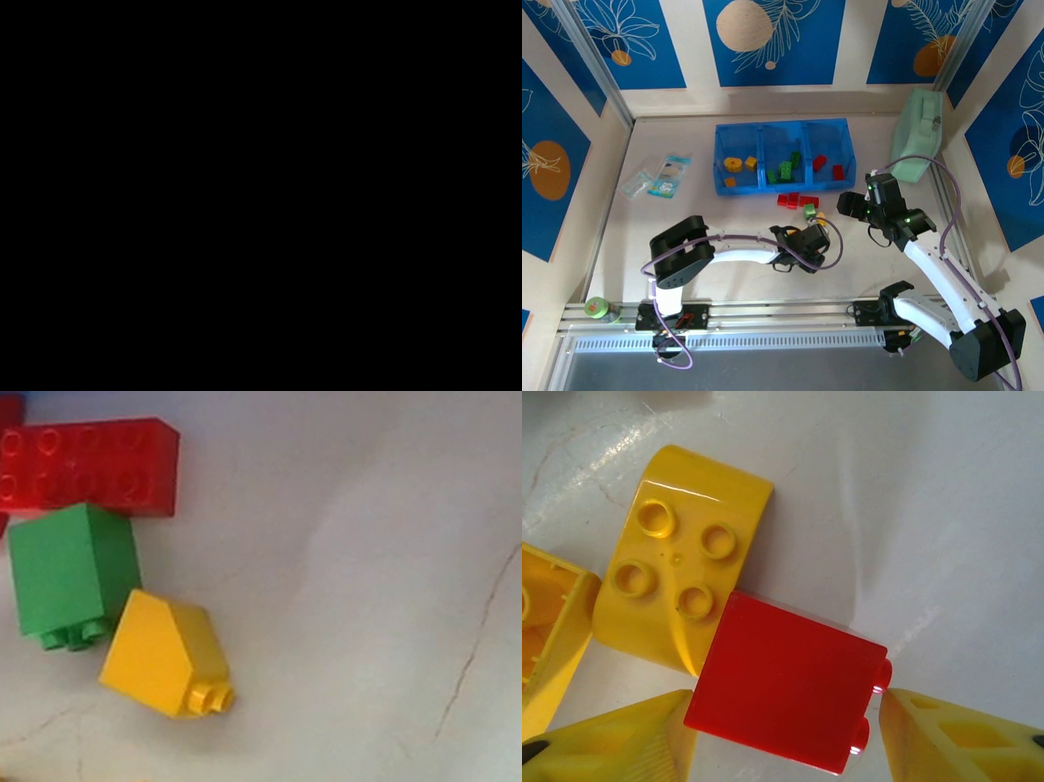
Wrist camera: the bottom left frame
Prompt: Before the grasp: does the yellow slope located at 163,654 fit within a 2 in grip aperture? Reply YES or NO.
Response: YES

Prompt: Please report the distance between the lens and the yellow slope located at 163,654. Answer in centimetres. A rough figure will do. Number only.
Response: 24

